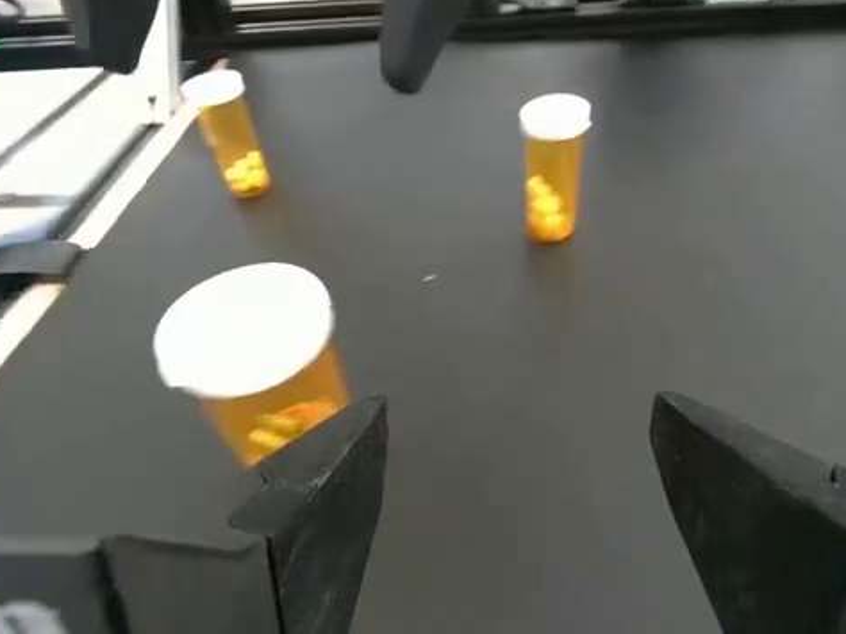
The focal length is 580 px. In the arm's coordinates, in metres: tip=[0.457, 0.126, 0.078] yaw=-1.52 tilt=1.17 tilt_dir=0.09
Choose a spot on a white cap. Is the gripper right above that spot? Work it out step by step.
White cap: pixel (243, 329)
Where the gripper would land: (523, 589)
Gap right in the picture ≈ -0.072 m
Gap up in the picture ≈ 0.046 m
Picture right, in the arm's axes = (cos(yaw), sin(yaw)) = (cos(-1.52), sin(-1.52)) = (0.051, -0.999)
Picture up, in the arm's axes = (-sin(yaw), cos(yaw)) = (0.999, 0.051)
Move = gap right * picture right + gap up * picture up = -0.072 * (0.051, -0.999) + 0.046 * (0.999, 0.051) = (0.042, 0.074) m
Target = tip + move = (0.457, 0.126) + (0.042, 0.074) = (0.499, 0.200) m
Distance to move = sqrt(0.042^2 + 0.074^2) = 0.085 m
Lined up (within 0.02 m)? 0.085 >= 0.02, so no
